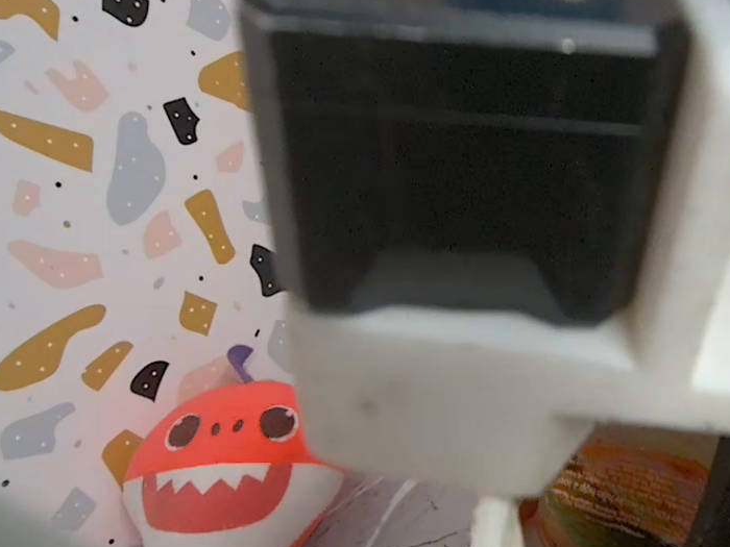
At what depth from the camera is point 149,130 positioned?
0.489 m

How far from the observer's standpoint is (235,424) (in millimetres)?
441

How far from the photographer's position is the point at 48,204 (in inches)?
17.80

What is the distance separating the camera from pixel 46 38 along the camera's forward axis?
449 millimetres

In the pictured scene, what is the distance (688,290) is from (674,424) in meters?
0.013

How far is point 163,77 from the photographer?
0.494 meters

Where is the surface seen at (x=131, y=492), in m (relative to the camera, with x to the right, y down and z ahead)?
(-0.129, 0.121, 0.457)

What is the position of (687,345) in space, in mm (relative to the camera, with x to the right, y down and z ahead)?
(25, 5, 49)

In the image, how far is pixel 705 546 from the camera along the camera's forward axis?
0.392 ft

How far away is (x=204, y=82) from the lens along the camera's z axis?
51.3cm

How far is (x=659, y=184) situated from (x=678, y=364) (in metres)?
0.013

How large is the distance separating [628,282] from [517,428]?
17 millimetres

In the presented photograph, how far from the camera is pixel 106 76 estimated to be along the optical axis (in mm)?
471

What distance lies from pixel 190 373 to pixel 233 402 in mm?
69

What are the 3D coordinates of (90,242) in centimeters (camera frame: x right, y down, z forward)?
(-15.5, -1.7, 46.9)

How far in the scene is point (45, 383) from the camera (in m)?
0.454
